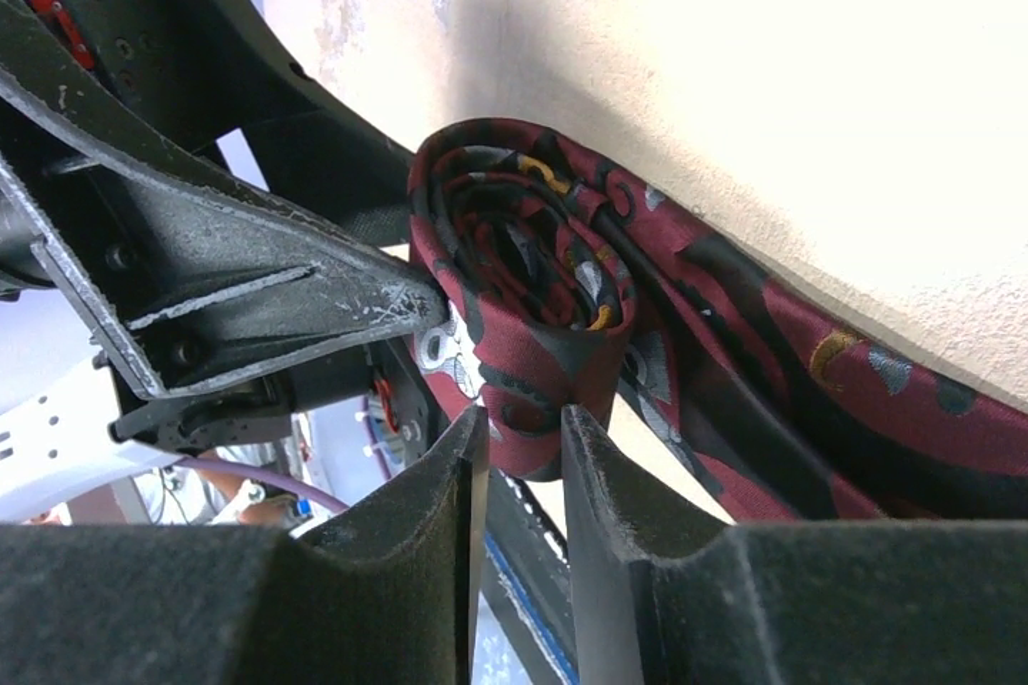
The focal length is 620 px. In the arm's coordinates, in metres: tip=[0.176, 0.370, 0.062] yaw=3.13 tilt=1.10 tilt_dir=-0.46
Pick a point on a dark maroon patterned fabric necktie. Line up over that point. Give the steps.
Dark maroon patterned fabric necktie: pixel (610, 300)
Going straight down, the gripper lands at: (524, 416)
Gap right in the picture ≈ -0.002 m
Gap up in the picture ≈ 0.024 m
Picture right, in the arm's axes = (cos(yaw), sin(yaw)) = (cos(3.13), sin(3.13)) = (-1.000, 0.012)
Picture up, in the arm's axes = (-sin(yaw), cos(yaw)) = (-0.012, -1.000)
Move = gap right · picture right + gap up · picture up = -0.002 · (-1.000, 0.012) + 0.024 · (-0.012, -1.000) = (0.002, -0.024) m
New position = tip + move = (0.176, 0.370) + (0.002, -0.024) = (0.178, 0.346) m
Distance to move = √(0.002² + (-0.024)²) = 0.024 m
Lined up before the move (within 0.02 m)? 0.024 ≥ 0.02, so no
